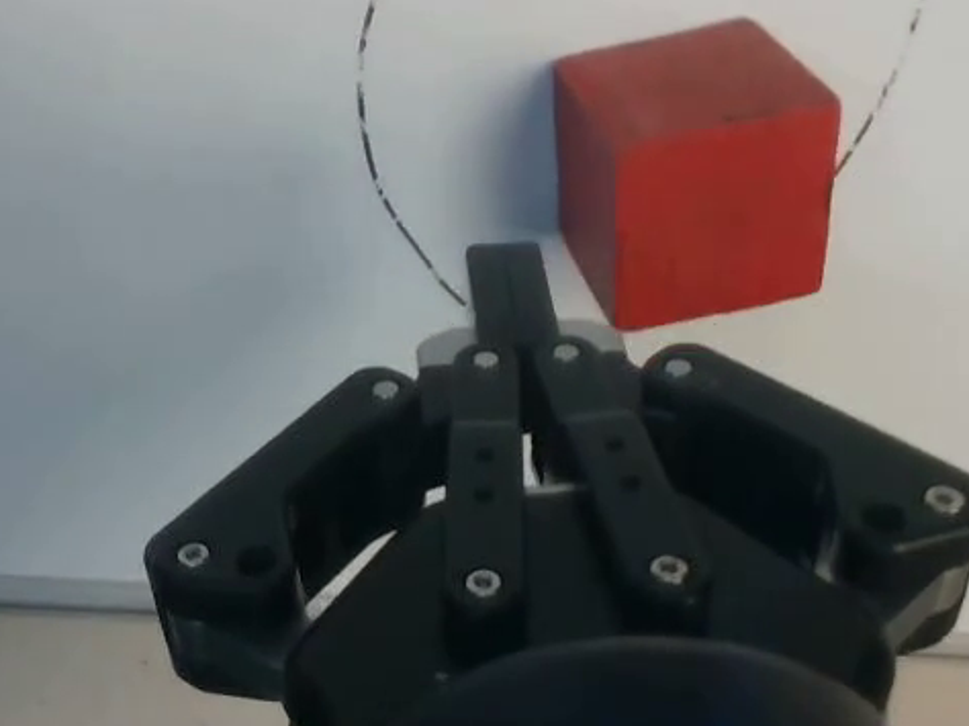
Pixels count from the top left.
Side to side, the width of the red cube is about 67 mm.
